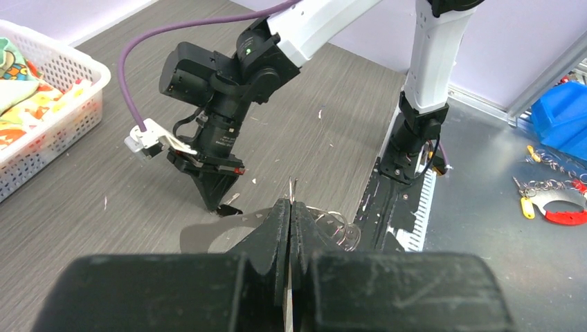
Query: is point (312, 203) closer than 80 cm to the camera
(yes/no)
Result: yes
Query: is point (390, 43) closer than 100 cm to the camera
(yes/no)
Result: yes
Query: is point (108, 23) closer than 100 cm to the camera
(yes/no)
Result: yes
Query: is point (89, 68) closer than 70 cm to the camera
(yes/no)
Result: yes
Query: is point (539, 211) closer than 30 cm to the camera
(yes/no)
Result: no
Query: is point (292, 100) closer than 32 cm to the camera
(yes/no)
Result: no
